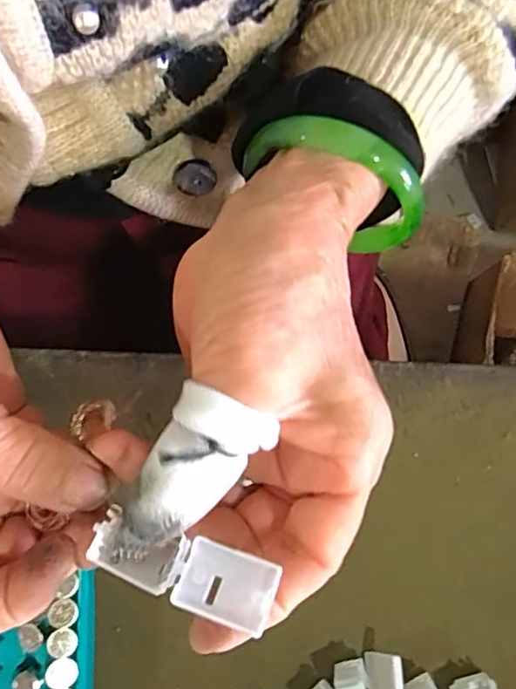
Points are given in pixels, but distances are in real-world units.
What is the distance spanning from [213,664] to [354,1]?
291mm

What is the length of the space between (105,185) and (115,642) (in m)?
0.21

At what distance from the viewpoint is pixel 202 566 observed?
163 mm

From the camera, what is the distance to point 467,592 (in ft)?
0.82

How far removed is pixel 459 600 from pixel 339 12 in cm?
26.2

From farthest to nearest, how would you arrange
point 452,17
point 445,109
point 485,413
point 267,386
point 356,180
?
point 485,413
point 445,109
point 452,17
point 356,180
point 267,386

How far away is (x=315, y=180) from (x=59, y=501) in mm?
135

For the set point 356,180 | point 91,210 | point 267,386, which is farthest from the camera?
point 91,210

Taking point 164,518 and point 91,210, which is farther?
point 91,210

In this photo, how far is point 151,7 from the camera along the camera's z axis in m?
0.17

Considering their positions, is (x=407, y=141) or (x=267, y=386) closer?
(x=267, y=386)

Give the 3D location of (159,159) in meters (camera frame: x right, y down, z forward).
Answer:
(-0.050, -0.094, 0.281)

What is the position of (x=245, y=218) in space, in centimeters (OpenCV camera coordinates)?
(-0.4, -4.0, 17.7)

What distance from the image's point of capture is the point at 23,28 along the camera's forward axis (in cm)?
16.4

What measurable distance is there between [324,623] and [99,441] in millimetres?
143

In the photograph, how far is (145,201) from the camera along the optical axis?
0.29 metres

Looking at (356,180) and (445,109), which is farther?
(445,109)

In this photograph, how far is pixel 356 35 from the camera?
232mm

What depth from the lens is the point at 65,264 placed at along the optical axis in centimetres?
34.2

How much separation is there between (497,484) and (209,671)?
0.15m

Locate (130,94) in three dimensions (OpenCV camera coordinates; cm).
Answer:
(-5.1, -10.0, 22.1)

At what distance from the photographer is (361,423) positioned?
0.538 ft

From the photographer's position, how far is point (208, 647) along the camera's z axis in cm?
15.8
